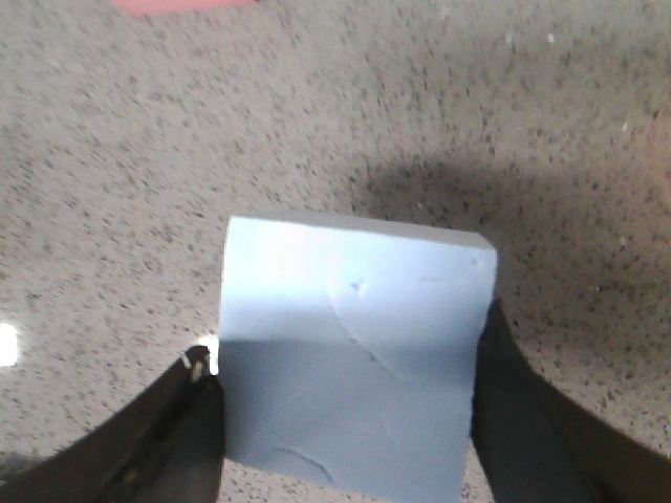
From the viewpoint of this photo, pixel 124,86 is 24.2 cm away.
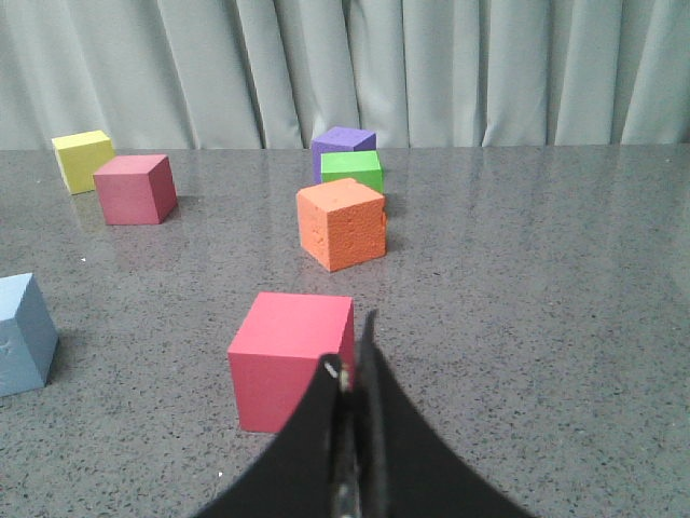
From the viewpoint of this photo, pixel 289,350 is 29.1 cm away.
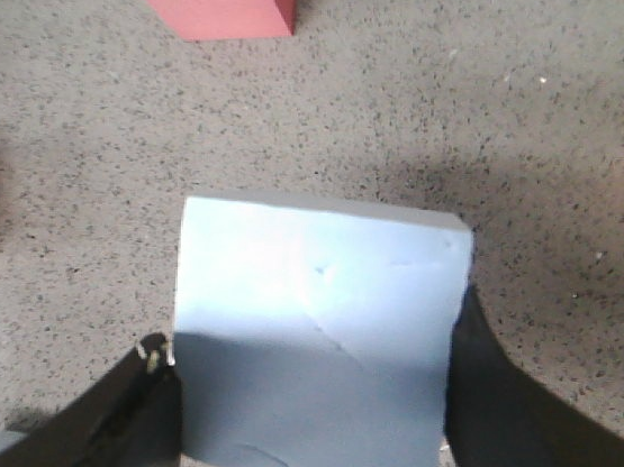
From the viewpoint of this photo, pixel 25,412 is 29.8 cm away.
